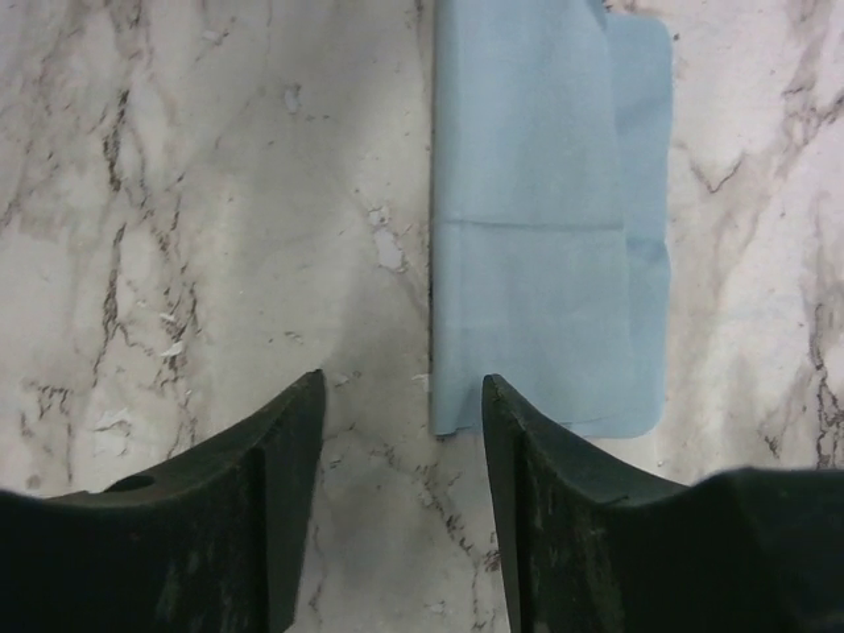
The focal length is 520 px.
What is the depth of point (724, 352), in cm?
16.3
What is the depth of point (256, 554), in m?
0.09
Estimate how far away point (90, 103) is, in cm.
15.2
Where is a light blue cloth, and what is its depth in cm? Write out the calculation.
Location: (551, 106)
Edges: (435, 215), (665, 219)
Apparent span = sqrt((665 - 435)^2 + (219 - 215)^2) = 230 px
Physical span: about 7.4 cm
Depth = focal length * physical span / apparent span = 520 * 7.4 / 230 = 16.7 cm
